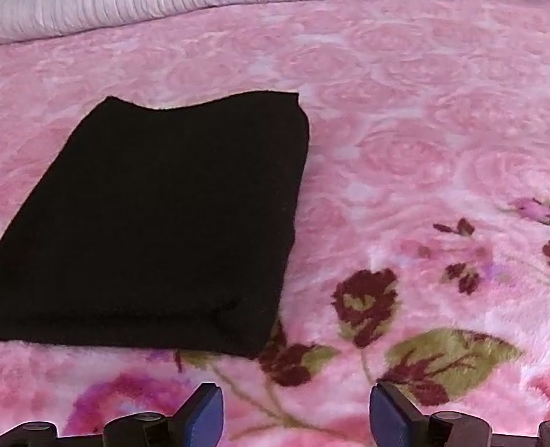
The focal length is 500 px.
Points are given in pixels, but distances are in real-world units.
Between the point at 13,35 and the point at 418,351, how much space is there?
3.773 ft

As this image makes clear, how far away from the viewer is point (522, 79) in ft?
1.850

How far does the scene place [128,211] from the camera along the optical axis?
0.331 meters

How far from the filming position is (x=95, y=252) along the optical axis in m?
0.302

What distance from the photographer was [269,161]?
36.9cm

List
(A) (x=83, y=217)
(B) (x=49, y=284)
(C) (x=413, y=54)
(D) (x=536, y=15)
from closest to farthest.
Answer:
(B) (x=49, y=284), (A) (x=83, y=217), (C) (x=413, y=54), (D) (x=536, y=15)

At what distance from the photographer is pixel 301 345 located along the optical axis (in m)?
0.285

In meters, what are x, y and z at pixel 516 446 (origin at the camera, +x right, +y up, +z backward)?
(0.044, -0.040, -0.078)

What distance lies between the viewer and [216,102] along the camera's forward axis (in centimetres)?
44.2

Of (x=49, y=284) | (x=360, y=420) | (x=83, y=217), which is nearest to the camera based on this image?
(x=360, y=420)

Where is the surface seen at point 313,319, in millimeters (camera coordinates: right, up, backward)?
(23, -58, -298)

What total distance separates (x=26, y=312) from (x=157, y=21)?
2.628ft

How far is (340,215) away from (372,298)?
0.088 m

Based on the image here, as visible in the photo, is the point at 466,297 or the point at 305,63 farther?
the point at 305,63

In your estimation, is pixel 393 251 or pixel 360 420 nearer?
pixel 360 420

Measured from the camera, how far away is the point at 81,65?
81.1cm

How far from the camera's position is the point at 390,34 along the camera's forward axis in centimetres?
72.0

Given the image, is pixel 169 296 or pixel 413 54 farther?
pixel 413 54

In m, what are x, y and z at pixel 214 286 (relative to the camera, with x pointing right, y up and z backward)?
(-0.033, -0.034, -0.271)

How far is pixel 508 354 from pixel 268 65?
529 millimetres

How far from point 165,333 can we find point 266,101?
0.772 ft

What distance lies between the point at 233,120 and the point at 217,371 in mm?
219

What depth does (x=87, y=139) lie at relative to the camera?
0.414 metres
